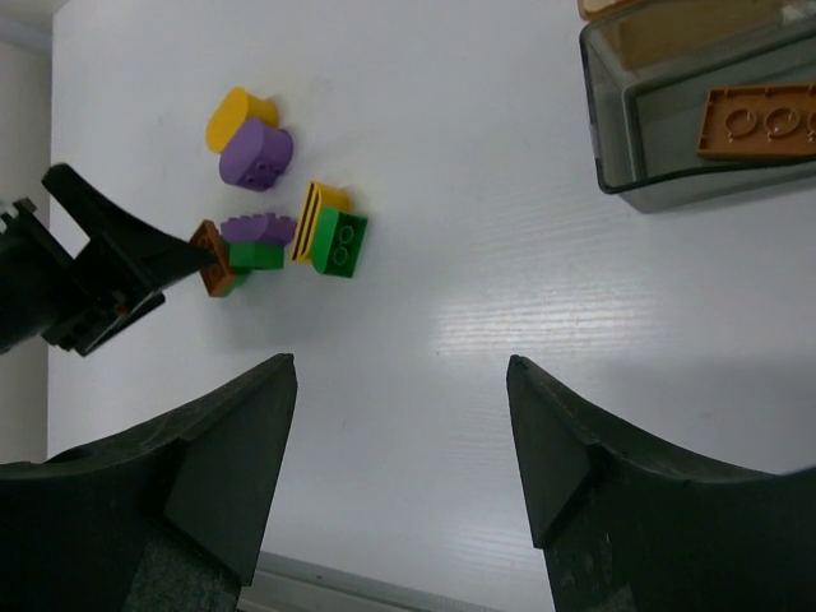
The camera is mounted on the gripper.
If the two vertical halves of the frame changed places, would the lego at pixel (259, 152) be found to the right of the centre line?
yes
Were the lego at pixel (259, 152) exchanged with an item placed at the very middle of the picture, in which direction, left or right, would the lego at pixel (259, 152) be carried?
right
